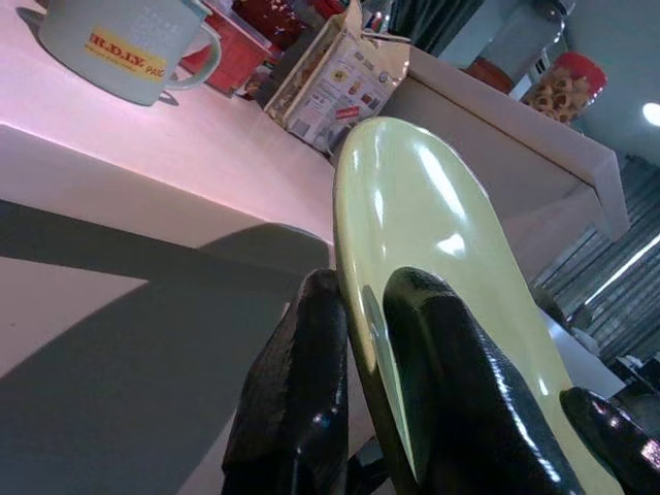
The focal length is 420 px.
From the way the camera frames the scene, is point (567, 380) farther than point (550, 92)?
No

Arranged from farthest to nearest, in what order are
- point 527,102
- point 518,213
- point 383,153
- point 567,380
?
point 527,102, point 518,213, point 567,380, point 383,153

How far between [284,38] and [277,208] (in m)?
0.46

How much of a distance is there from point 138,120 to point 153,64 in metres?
0.04

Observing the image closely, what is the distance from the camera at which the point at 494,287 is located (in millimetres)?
231

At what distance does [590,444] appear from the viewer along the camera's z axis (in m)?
0.23

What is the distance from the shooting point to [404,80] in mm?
764

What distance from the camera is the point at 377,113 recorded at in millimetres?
780

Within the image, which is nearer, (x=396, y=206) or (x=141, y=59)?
(x=396, y=206)

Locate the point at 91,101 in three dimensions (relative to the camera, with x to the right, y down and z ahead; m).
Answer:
(-0.138, -0.085, 0.240)

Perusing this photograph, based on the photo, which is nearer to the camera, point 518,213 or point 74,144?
point 74,144

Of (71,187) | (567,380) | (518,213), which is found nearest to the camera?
(71,187)

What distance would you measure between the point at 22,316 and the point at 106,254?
6.0 cm

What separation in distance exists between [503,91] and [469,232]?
25.13 inches

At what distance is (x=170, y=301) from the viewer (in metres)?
0.29

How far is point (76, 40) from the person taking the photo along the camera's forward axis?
0.26 meters

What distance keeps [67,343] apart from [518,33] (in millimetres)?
832

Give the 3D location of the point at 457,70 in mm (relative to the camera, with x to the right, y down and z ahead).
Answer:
(204, -292, 684)

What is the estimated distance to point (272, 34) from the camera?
0.64m

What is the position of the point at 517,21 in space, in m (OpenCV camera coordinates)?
(0.338, -0.416, 0.762)

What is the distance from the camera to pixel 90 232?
22.8 cm

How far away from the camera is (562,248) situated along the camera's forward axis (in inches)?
24.15

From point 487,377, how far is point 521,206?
592 mm
